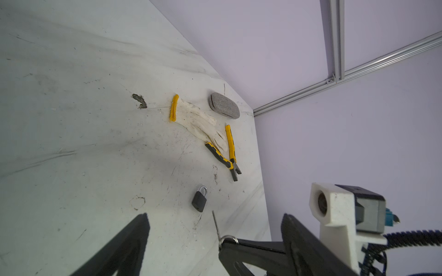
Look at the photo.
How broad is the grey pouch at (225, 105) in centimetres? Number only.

6.4

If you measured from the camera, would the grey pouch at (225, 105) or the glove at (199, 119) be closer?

glove

